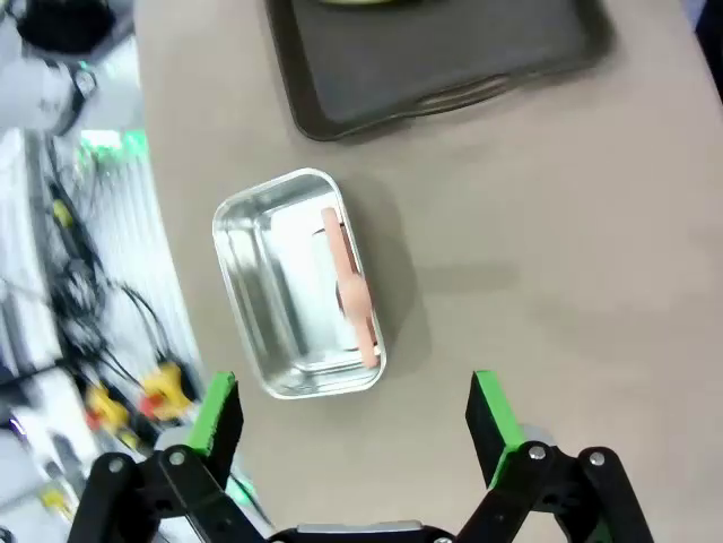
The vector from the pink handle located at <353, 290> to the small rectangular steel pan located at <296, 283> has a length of 10 centimetres.
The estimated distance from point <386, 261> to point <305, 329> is 11 centimetres.
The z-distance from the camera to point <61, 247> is 73 centimetres.
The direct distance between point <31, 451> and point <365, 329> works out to 135 centimetres.
